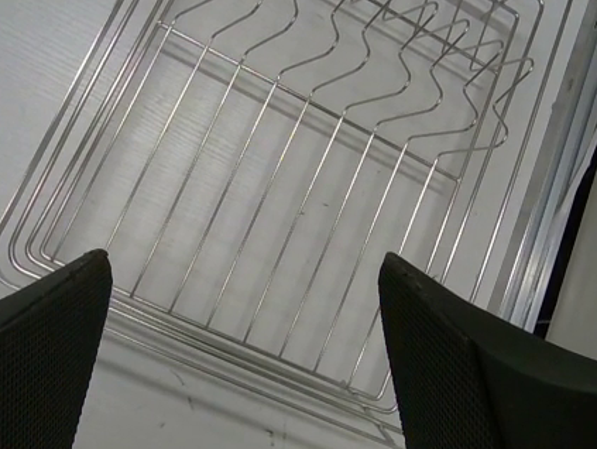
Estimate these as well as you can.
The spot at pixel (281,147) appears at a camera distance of 45.4 centimetres.
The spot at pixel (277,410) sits 44.0 centimetres from the camera.
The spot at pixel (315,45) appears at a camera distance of 46.6 centimetres.
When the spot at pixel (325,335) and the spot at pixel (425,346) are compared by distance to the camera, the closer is the spot at pixel (425,346).
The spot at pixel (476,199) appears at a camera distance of 50.2 centimetres.
